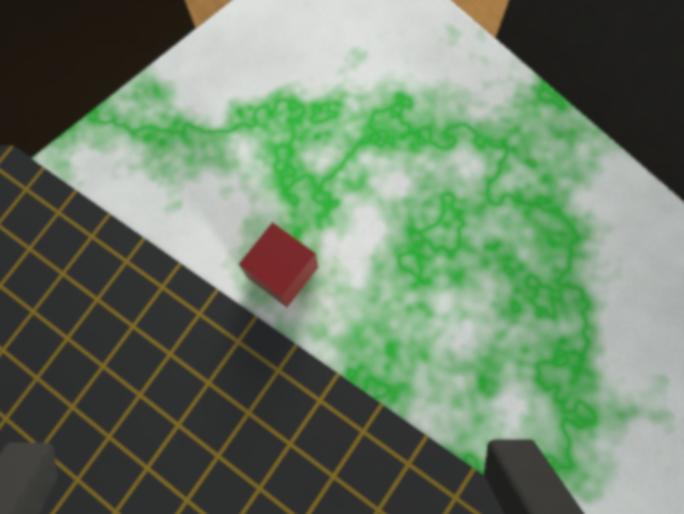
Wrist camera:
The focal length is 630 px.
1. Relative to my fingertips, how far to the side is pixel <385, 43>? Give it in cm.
Maybe 5.1cm to the right.
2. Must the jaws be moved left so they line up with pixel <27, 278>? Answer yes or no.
Yes.
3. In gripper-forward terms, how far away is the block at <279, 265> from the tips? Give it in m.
Something like 0.120m.
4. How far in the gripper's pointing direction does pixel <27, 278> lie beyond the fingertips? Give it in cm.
Still 15.0cm.
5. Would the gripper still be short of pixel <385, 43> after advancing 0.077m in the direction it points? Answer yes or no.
Yes.
